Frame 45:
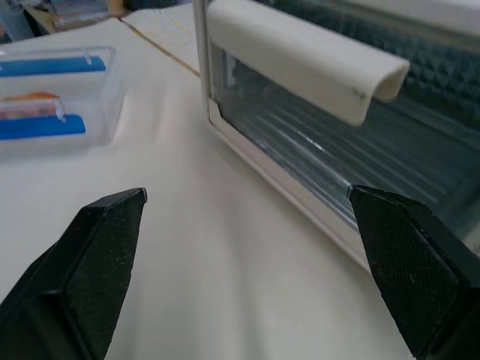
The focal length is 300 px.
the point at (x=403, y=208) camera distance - 74 mm
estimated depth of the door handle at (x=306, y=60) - 154 mm
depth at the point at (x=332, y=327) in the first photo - 208 mm
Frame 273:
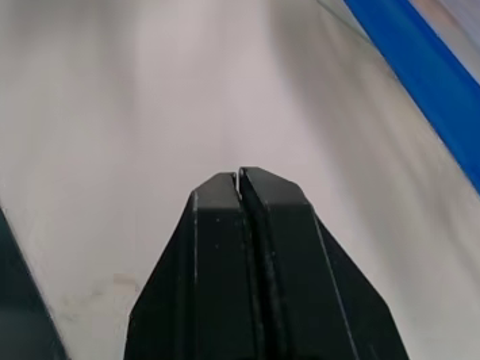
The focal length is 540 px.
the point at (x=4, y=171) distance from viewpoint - 256 mm
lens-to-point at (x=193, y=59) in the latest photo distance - 273 mm
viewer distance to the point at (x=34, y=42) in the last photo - 307 mm
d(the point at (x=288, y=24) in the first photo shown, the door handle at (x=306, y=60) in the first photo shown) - 31 mm
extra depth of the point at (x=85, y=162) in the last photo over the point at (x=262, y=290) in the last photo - 185 mm
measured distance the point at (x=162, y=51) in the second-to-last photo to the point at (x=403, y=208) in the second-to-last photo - 525 mm
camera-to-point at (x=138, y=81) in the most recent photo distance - 273 mm
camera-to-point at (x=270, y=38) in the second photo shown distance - 269 mm
